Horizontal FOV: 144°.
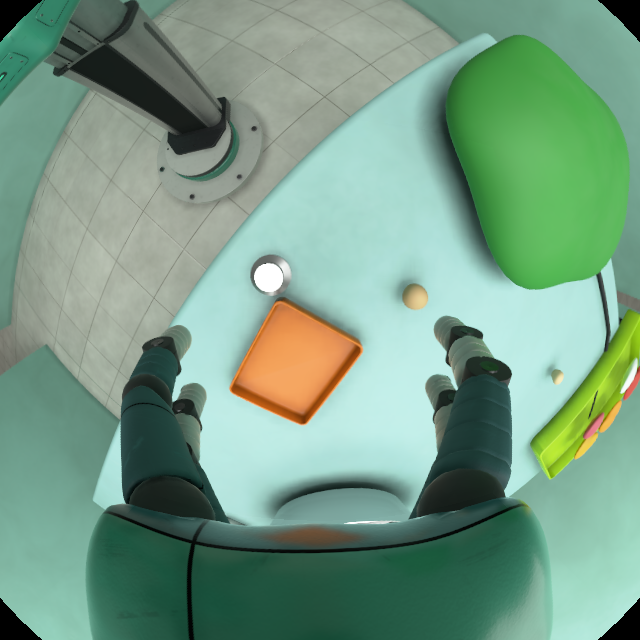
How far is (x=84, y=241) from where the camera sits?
36.13 inches

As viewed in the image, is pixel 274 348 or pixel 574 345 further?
pixel 574 345

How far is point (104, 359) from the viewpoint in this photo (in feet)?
3.808

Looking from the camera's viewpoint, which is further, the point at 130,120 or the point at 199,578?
the point at 130,120

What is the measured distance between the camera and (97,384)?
1.224m

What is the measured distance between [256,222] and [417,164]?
22.0 centimetres

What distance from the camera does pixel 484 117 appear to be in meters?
0.164

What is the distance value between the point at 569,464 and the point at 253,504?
1526mm

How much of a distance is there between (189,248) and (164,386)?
1102 mm

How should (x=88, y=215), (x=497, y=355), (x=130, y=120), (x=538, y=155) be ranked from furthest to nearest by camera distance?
(x=88, y=215)
(x=130, y=120)
(x=497, y=355)
(x=538, y=155)

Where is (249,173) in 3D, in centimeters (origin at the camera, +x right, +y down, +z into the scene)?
(-27.5, -57.1, 85.7)

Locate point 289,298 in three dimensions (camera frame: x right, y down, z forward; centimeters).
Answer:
(-3.9, -2.8, 32.6)

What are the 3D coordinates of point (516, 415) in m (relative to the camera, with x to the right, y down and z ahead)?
(0.453, 0.220, 0.438)

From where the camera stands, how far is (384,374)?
373 mm

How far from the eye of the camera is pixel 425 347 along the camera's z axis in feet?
1.181

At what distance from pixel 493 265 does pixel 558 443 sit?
2.487 feet

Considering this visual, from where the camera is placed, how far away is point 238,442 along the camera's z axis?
1.359 feet

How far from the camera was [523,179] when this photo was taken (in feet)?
0.579

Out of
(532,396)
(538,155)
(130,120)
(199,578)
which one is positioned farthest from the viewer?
(130,120)

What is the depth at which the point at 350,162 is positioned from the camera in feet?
0.883

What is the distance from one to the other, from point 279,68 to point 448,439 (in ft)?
4.341

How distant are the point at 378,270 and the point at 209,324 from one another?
0.240 m

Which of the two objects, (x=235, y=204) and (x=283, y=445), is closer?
(x=283, y=445)
